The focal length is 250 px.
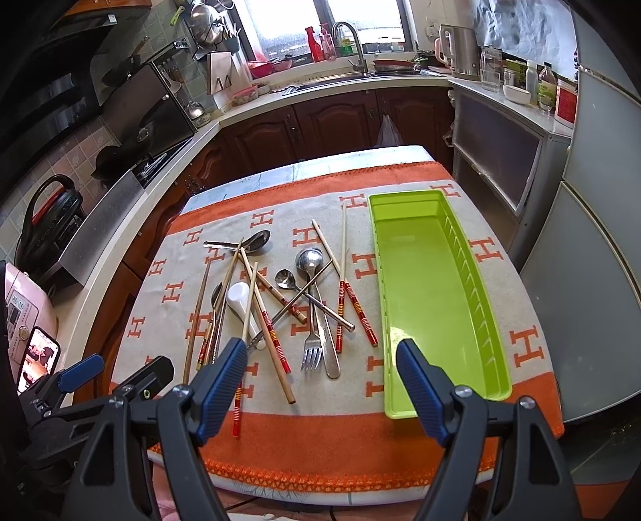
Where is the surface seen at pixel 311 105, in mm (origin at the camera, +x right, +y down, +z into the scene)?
(-42, -740, 877)

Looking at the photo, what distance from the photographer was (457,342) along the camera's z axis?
233 millimetres

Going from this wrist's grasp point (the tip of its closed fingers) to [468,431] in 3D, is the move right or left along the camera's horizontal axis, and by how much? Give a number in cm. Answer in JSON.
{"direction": "right", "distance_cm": 4.5}

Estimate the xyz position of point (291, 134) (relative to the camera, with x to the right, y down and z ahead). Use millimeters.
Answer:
(-136, -650, 982)

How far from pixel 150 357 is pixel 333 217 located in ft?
1.286

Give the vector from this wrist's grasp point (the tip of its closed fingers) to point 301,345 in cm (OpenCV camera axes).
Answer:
(-2.5, 4.5, 15.1)

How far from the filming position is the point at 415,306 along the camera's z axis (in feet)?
0.897

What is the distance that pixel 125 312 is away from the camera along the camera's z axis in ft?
1.413

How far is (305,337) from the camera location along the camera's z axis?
0.286 meters

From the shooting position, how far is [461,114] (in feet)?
2.516

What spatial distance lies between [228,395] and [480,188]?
112.6 centimetres

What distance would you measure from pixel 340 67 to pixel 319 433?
65.71 inches

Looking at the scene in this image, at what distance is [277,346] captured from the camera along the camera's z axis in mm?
265

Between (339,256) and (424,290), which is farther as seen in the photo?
(339,256)

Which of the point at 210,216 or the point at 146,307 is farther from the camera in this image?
the point at 210,216

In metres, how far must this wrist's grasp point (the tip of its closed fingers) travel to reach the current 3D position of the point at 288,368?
0.138

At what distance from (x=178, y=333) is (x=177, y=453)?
34.0 centimetres

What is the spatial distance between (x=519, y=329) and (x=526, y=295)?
56 millimetres

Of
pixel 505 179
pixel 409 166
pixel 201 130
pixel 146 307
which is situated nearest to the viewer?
pixel 146 307

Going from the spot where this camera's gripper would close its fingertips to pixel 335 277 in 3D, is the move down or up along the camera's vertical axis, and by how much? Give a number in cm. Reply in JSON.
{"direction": "up", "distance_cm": 3.4}

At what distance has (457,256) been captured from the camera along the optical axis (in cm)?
28.4

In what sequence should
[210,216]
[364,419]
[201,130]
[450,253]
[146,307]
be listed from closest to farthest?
[364,419]
[450,253]
[146,307]
[210,216]
[201,130]

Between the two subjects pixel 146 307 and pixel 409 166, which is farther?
pixel 409 166

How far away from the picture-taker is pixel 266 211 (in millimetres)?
468

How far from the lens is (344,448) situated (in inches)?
7.76

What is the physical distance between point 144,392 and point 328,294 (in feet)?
0.807

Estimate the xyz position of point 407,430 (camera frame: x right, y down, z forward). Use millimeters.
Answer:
(84, 150, 194)
